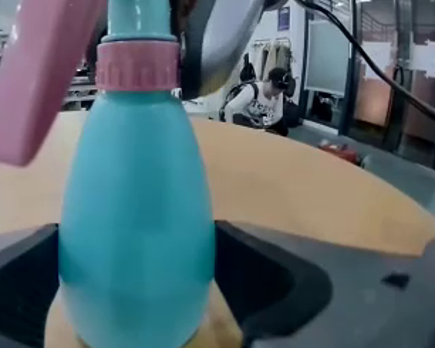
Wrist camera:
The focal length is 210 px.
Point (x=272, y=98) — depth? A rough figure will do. 181 cm.
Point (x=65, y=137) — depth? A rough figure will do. 38 cm.
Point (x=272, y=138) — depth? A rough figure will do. 55 cm.
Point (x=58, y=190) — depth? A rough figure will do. 22 cm.
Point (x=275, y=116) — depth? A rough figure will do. 189 cm.
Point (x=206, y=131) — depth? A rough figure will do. 56 cm.
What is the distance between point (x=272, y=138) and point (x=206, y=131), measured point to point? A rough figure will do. 16 cm.
